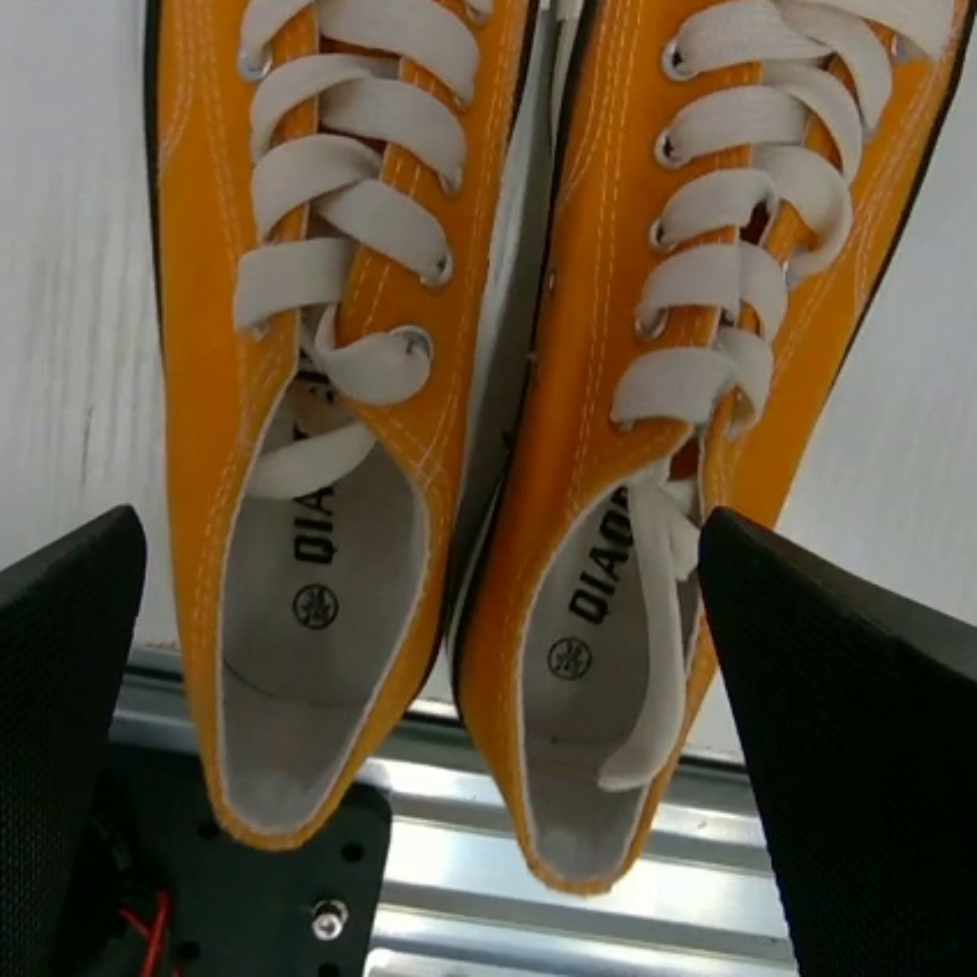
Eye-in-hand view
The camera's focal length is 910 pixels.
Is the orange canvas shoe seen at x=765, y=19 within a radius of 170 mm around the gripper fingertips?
Yes.
